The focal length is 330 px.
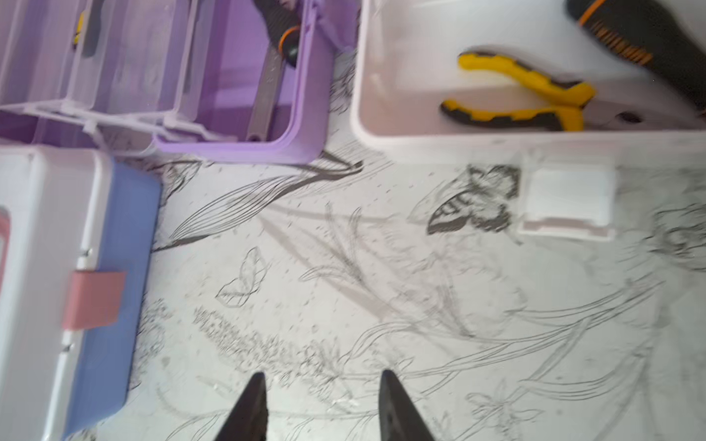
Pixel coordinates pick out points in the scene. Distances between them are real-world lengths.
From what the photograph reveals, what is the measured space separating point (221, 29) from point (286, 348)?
1.086 feet

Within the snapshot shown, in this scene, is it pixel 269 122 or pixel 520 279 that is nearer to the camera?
pixel 520 279

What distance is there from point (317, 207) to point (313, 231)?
0.02 m

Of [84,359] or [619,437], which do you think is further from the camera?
[84,359]

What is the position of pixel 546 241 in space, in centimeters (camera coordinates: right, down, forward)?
(13.7, 1.3, 25.6)

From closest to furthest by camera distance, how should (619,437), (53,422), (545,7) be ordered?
(619,437)
(545,7)
(53,422)

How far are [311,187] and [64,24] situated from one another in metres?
0.28

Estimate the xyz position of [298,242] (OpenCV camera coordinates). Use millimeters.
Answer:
(-53, 19, 315)

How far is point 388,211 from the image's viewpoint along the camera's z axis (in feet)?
0.96

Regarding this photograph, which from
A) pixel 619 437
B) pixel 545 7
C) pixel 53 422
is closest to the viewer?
pixel 619 437

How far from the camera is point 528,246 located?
0.26 meters

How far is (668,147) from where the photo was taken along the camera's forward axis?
7.15 inches

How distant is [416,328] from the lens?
27.6 centimetres

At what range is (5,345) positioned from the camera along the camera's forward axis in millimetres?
261

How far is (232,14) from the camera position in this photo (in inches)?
14.38

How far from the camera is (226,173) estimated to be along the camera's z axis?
1.152 feet

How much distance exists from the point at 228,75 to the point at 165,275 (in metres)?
0.22

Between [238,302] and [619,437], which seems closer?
[619,437]

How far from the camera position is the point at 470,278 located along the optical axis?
0.881ft

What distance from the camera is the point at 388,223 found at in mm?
291

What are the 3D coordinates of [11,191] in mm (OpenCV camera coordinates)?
(-295, -23, 260)

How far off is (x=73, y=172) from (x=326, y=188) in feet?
0.79

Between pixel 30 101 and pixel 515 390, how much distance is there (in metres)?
0.47
